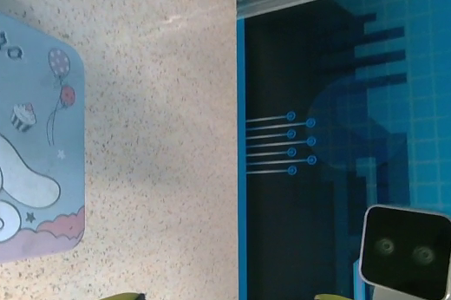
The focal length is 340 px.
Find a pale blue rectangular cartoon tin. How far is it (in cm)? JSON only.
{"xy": [16, 79], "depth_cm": 17.7}
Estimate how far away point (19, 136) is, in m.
0.18
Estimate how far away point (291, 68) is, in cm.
68.9
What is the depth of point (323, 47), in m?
0.66
